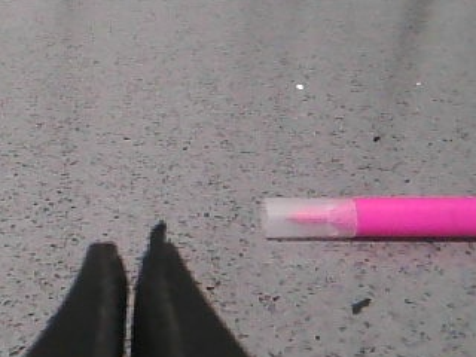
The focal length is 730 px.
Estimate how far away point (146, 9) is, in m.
0.583
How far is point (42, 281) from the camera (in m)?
0.264
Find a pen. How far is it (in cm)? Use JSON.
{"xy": [469, 216], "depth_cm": 28.3}
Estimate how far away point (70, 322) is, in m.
0.086
